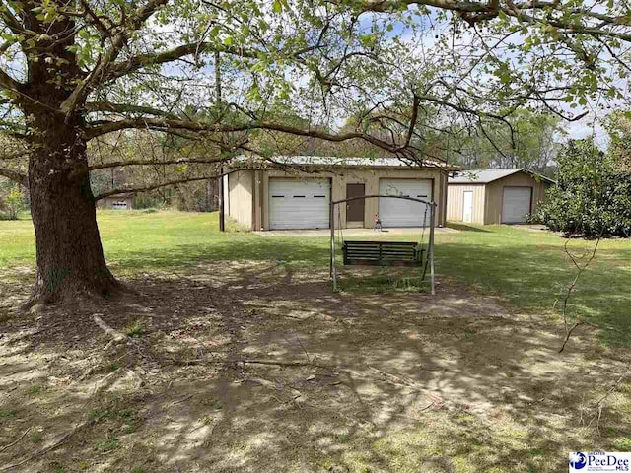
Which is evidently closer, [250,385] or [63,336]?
[250,385]

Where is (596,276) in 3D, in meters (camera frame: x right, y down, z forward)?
(5.57, 0.79, 9.09)

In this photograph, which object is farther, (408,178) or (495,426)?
(408,178)

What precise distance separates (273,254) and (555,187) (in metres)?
12.8

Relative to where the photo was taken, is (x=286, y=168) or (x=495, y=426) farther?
(x=286, y=168)

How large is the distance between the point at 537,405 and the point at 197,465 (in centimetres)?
263

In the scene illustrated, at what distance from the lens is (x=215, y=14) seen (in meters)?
4.27

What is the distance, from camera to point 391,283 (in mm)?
8250

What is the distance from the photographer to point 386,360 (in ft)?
15.0

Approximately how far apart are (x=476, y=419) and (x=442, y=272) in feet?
20.4

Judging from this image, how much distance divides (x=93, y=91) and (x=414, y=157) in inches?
164

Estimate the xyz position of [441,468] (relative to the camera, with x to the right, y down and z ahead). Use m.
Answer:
(0.77, 1.43, 2.82)

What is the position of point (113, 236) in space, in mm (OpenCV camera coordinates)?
(-6953, -17, 15820)

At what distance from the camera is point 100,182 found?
30906 millimetres

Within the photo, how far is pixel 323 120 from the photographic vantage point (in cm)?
733

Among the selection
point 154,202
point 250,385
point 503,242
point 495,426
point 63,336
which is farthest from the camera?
point 154,202

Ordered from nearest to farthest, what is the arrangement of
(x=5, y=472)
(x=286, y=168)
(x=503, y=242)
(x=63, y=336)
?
(x=5, y=472)
(x=63, y=336)
(x=286, y=168)
(x=503, y=242)

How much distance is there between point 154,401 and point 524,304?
5399 millimetres

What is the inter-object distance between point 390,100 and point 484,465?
4.84 metres

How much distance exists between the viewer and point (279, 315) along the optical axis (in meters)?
6.15

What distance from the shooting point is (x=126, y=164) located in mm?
5914

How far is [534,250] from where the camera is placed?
12.9 m

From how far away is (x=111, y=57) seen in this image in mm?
4656
